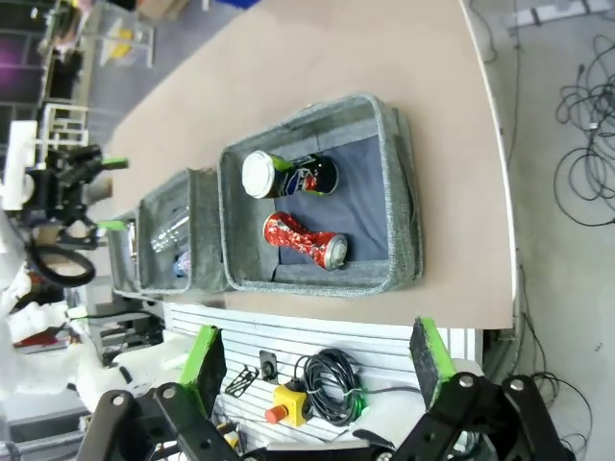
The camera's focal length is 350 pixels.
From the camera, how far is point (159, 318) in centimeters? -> 243.0
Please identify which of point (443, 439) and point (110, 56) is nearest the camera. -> point (443, 439)
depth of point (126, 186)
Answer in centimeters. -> 102.7
